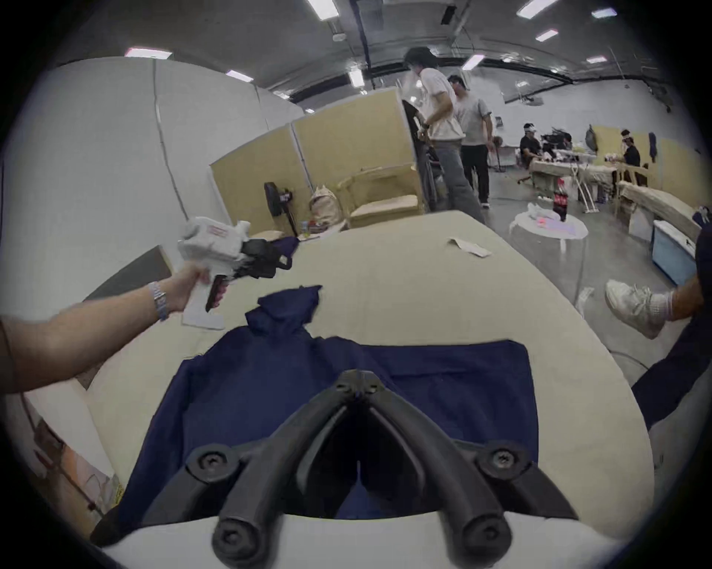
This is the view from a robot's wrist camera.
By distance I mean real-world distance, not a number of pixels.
The spot at 251,226 to the spot at 335,152, how far? Reply in plain English.
Answer: Around 45.3 in, point to point.
In this picture, how far from the camera is the spot at 215,386? Reply in plain English.
Answer: I'd estimate 12.0 in.
Using depth, how far is the spot at 399,352 from the spot at 215,386? Reply in plain English.
Answer: I get 13.2 in.
Estimate how far from the lens the spot at 432,390 is. Reply in plain English.
Answer: About 9.0 in from the camera.
in the picture how much farther away the spot at 251,226 is than the spot at 448,414
Reply in plain English.
Answer: It's 72.2 in farther away.
Report the depth value at the spot at 399,352. Reply in plain English.
Answer: Its depth is about 11.7 in.
Distance of the spot at 286,164 from the lens? Reply in plain English.
Answer: Roughly 67.9 in from the viewpoint.
Next, the distance between the spot at 432,390 and the spot at 448,414. Reply in plain English.
Answer: roughly 1.5 in
